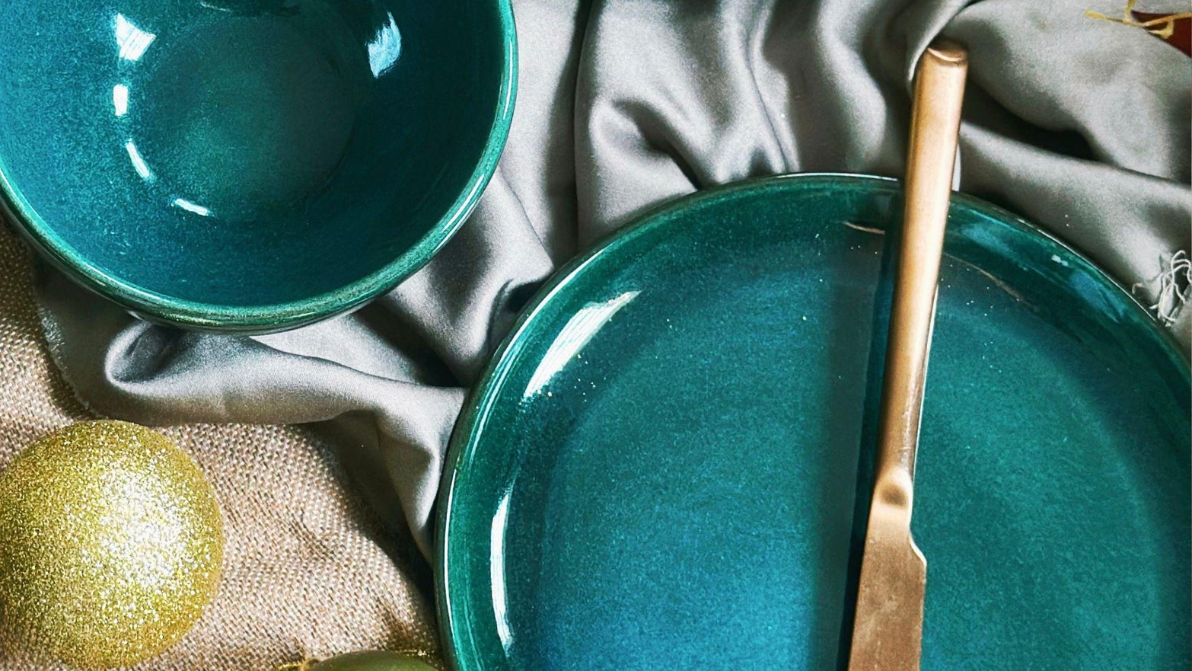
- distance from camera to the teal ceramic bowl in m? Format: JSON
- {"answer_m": 0.648}
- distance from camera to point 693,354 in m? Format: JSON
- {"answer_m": 0.624}
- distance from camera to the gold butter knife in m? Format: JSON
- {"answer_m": 0.602}
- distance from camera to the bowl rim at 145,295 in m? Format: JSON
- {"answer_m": 0.579}
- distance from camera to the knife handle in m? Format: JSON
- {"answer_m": 0.609}
